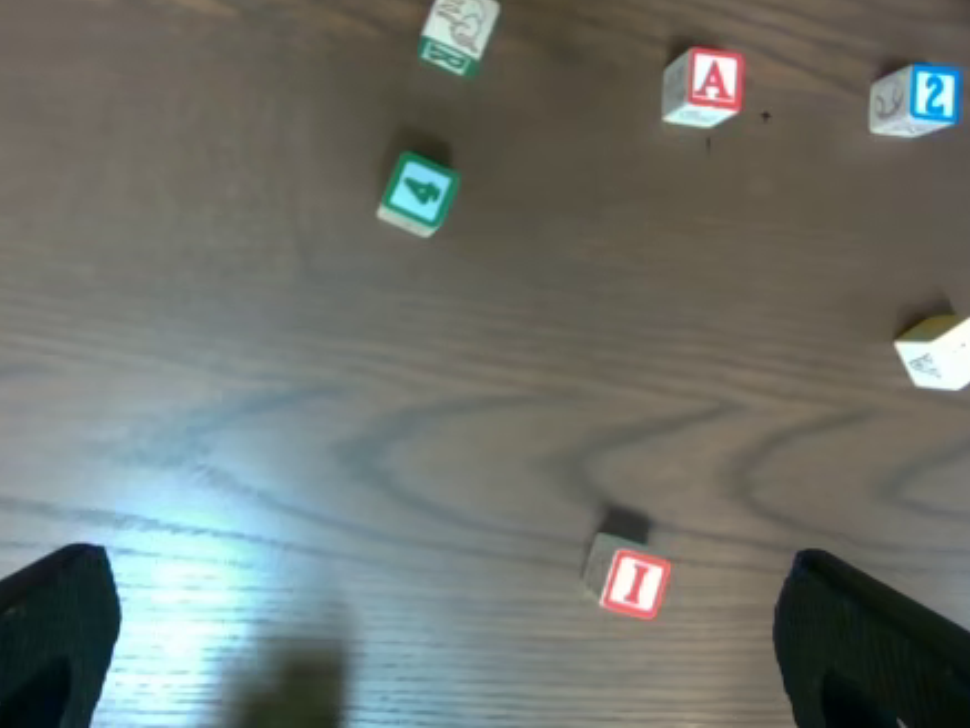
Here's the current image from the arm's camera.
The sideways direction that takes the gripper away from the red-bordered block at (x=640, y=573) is left.
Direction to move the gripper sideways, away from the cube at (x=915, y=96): left.
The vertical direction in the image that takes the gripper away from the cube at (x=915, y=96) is down.
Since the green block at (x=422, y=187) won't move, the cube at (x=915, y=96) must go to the left in the image to meet it.
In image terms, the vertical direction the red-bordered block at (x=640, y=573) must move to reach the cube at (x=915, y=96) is up.
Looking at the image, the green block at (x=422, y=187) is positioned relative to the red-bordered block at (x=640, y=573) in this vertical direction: up.
